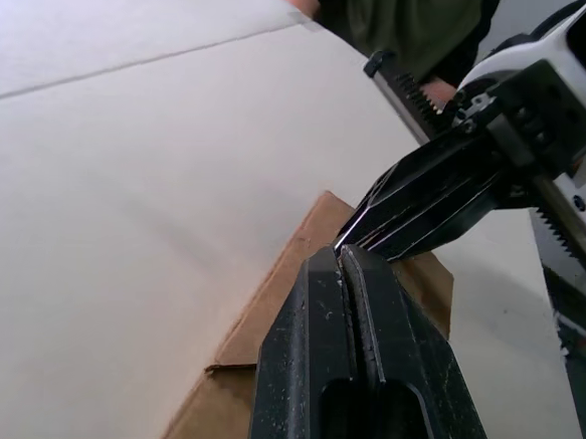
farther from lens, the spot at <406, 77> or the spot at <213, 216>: spot at <213, 216>
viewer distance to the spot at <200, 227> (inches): 8
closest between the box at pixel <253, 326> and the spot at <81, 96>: box at pixel <253, 326>
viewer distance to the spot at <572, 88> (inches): 5
